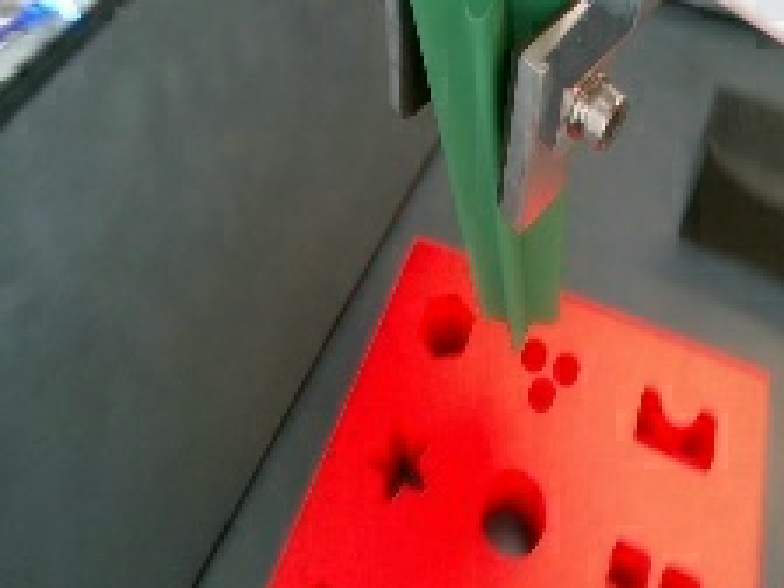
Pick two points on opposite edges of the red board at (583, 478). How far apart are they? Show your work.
True size ≈ 24.2 cm
Edge pixels: (319, 466), (759, 486)
Apparent size = √((759 - 319)² + (486 - 466)²) = 440 px
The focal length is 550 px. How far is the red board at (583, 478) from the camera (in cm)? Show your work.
Distance = focal length × true size / apparent size = 550 × 24.2 / 440 = 30.2 cm
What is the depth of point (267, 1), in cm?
39.8
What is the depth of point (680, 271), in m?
0.417
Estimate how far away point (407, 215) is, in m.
0.458
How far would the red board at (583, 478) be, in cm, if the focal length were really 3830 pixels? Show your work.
Distance = focal length × true size / apparent size = 3830 × 24.2 / 440 = 210.7 cm
